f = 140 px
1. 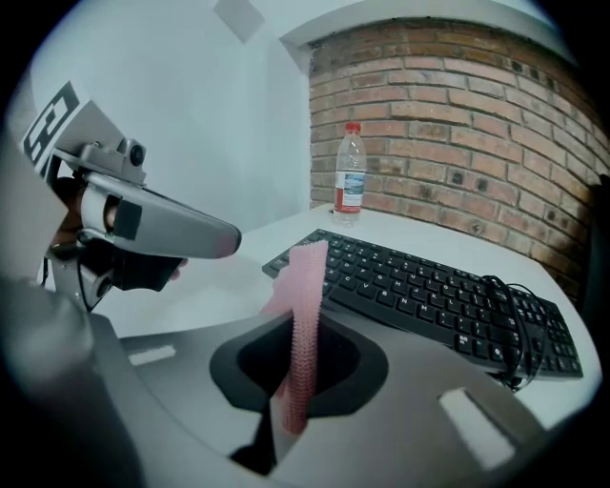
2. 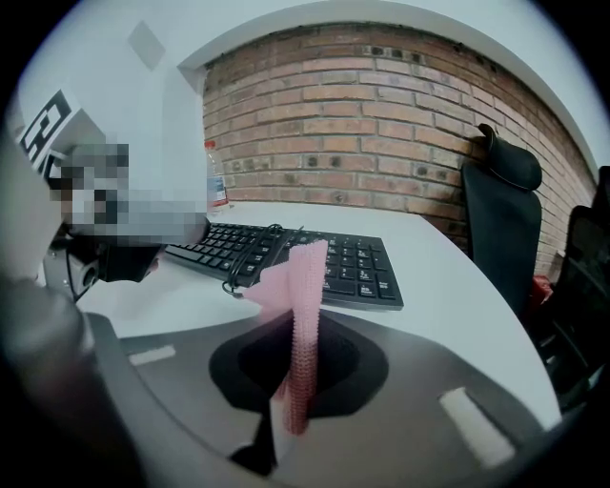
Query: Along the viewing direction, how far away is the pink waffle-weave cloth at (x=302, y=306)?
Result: 3.4 in
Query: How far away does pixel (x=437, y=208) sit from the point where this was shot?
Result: 15.6 in
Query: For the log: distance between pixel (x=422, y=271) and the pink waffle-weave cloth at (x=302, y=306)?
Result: 7.8 in
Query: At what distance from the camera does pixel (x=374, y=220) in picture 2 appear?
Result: 14.3 in
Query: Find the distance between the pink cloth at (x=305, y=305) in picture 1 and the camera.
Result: 3.3 in
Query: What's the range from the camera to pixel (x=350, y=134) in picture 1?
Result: 9.9 in
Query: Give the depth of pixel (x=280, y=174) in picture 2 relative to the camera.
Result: 19.8 in
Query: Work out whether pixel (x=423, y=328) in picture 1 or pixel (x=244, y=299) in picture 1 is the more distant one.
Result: Pixel (x=244, y=299) in picture 1
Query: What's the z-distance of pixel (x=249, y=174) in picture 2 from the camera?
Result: 21.0 in
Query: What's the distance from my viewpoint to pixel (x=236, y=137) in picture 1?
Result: 13.5 in
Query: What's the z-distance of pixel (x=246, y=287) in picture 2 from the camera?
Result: 5.5 in
